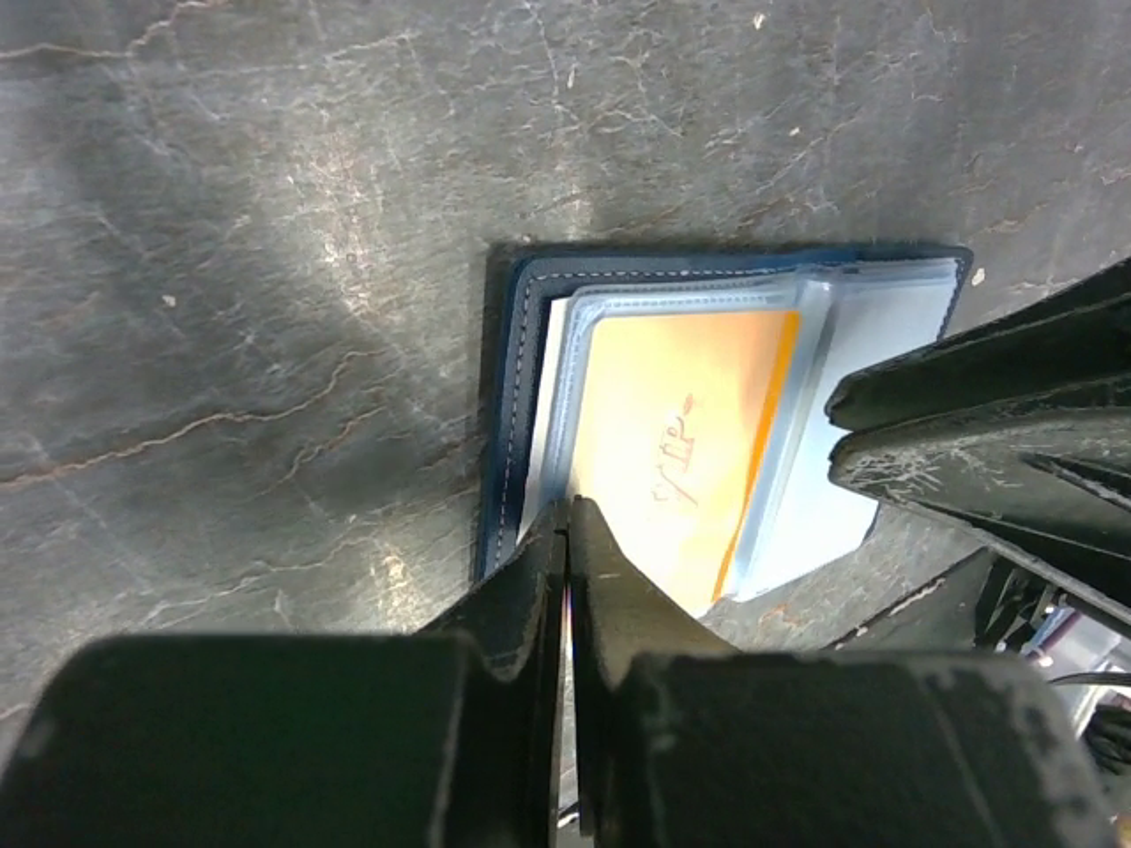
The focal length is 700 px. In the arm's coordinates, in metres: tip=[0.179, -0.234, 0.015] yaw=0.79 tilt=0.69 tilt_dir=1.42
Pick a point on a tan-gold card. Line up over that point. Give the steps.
Tan-gold card: at (681, 424)
Where the gripper would land: (545, 499)
Error right in the image ~ 0.030 m
Error up in the image ~ 0.013 m
Image right, in the arm's axes = (cos(yaw), sin(yaw)) = (cos(0.79), sin(0.79)) = (0.704, 0.710)
Image up, in the arm's axes = (-sin(yaw), cos(yaw)) = (-0.710, 0.704)
Move = error right * image right + error up * image up = 0.030 * (0.704, 0.710) + 0.013 * (-0.710, 0.704) = (0.012, 0.030) m
Target = tip + move = (0.179, -0.234) + (0.012, 0.030) = (0.191, -0.204) m
Length of the move = sqrt(0.012**2 + 0.030**2) = 0.032 m
Already lined up (within 0.02 m)? 0.032 >= 0.02, so no
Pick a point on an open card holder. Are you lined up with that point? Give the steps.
Open card holder: at (513, 354)
Where the gripper would land: (545, 499)
Error right in the image ~ -0.008 m
Error up in the image ~ 0.038 m
Image right, in the arm's axes = (cos(yaw), sin(yaw)) = (cos(0.79), sin(0.79)) = (0.704, 0.710)
Image up, in the arm's axes = (-sin(yaw), cos(yaw)) = (-0.710, 0.704)
Move = error right * image right + error up * image up = -0.008 * (0.704, 0.710) + 0.038 * (-0.710, 0.704) = (-0.033, 0.021) m
Target = tip + move = (0.179, -0.234) + (-0.033, 0.021) = (0.146, -0.213) m
Length of the move = sqrt((-0.033)**2 + 0.021**2) = 0.039 m
Lined up (within 0.02 m)? 0.039 >= 0.02, so no
